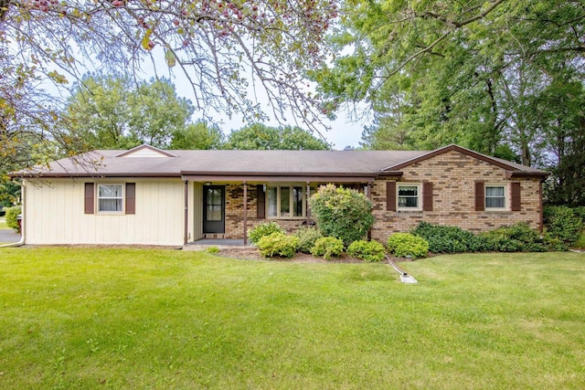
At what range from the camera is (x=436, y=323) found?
3.93 metres

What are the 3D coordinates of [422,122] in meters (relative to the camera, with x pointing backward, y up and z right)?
(-16.77, 4.14, 7.46)

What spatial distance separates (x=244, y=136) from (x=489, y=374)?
2564 cm

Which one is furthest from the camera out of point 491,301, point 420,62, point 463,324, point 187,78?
point 420,62

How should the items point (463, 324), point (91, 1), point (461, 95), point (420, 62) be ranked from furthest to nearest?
1. point (461, 95)
2. point (420, 62)
3. point (463, 324)
4. point (91, 1)

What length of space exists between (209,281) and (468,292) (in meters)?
4.84

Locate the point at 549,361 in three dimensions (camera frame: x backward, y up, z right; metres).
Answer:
(-3.04, -1.73, 2.67)

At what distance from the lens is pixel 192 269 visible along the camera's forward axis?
268 inches

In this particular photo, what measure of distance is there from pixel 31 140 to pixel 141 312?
119 inches

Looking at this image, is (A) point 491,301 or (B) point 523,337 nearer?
(B) point 523,337

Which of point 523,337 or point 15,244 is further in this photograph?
point 15,244

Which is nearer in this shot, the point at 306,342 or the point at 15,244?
the point at 306,342

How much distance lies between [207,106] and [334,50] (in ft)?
5.30

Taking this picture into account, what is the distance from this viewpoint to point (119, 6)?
93.9 inches

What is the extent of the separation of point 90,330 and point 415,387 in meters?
3.78

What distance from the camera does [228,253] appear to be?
880 centimetres

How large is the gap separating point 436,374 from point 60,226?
39.6 feet

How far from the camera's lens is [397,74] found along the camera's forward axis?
8938mm

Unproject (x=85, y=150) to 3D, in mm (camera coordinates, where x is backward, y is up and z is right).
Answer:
(-3945, 604, -2790)

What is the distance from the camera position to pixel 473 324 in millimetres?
3918

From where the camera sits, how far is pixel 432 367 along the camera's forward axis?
2922 mm

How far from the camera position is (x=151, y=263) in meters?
7.38

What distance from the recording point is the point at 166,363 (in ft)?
9.67
